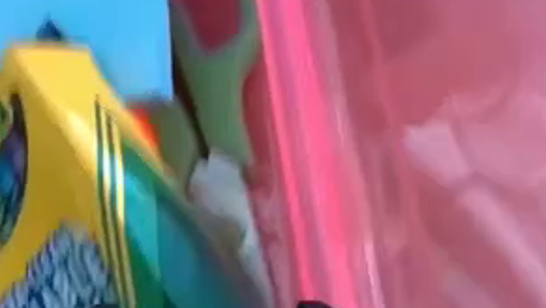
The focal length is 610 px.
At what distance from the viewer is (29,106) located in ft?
0.429

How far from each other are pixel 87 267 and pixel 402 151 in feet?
0.318

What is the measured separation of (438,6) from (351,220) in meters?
0.069

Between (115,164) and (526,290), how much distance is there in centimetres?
10.5

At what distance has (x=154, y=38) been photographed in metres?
0.158

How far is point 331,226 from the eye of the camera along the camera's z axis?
0.173 meters

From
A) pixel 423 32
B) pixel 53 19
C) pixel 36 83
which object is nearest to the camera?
pixel 36 83

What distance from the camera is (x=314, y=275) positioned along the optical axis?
16.8 centimetres

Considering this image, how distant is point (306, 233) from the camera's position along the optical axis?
17.3cm

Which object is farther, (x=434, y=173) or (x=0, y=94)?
(x=434, y=173)

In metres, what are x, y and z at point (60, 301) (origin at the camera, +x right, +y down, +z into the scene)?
(-0.045, 0.031, 0.122)

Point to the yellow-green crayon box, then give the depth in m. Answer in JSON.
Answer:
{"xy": [47, 241], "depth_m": 0.126}

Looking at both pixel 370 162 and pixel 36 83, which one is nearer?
pixel 36 83

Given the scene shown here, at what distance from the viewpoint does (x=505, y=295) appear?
16.0 centimetres

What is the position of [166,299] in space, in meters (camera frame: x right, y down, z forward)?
(-0.021, 0.029, 0.116)

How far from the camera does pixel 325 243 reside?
6.76 inches

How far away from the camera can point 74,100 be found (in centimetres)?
13.3

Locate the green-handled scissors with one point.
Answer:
[216, 23]
